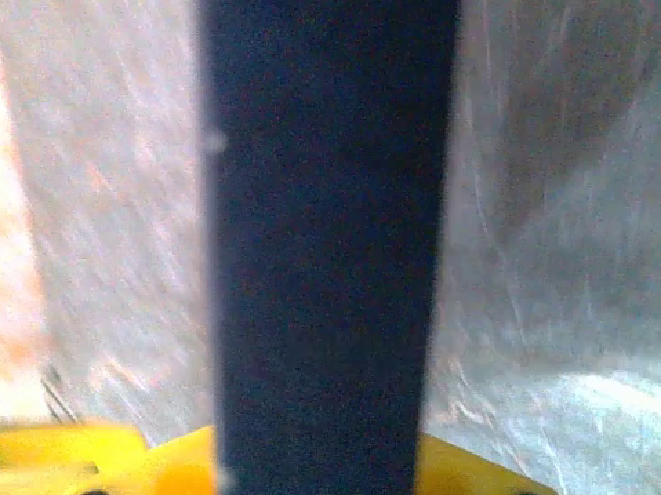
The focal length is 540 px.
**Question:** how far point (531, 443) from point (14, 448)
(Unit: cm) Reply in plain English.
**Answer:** Straight-line distance, point (531, 443) to point (14, 448): 19.1 cm.

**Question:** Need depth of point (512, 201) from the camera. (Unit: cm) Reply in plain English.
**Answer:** Point (512, 201) lies at roughly 14.9 cm from the camera.

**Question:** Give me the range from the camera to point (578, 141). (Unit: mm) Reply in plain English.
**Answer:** Point (578, 141) appears at a camera distance of 133 mm.

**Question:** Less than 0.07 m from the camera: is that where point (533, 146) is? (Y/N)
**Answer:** N

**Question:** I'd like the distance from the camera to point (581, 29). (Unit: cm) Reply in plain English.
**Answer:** The depth of point (581, 29) is 12.5 cm.

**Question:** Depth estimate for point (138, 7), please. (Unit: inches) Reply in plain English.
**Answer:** The estimated depth of point (138, 7) from the camera is 10.1 in.

